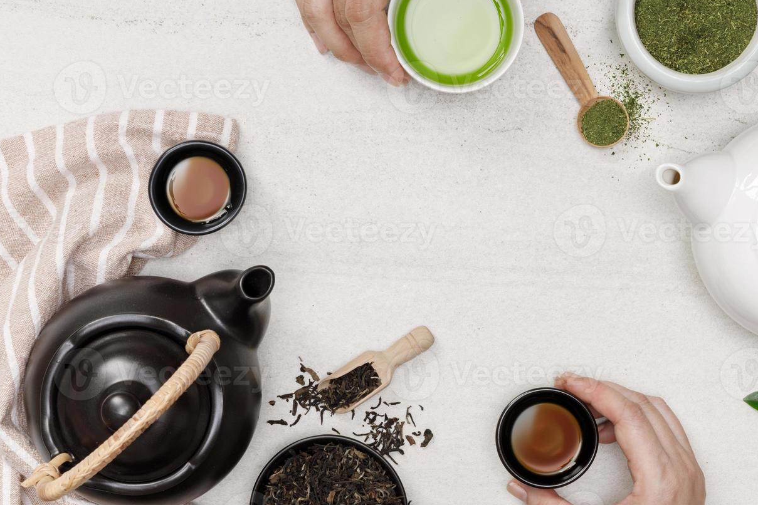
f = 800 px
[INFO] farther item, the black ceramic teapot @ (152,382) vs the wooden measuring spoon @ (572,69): The wooden measuring spoon.
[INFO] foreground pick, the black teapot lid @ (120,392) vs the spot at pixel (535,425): The black teapot lid @ (120,392).
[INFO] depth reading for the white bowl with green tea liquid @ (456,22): 0.491 m.
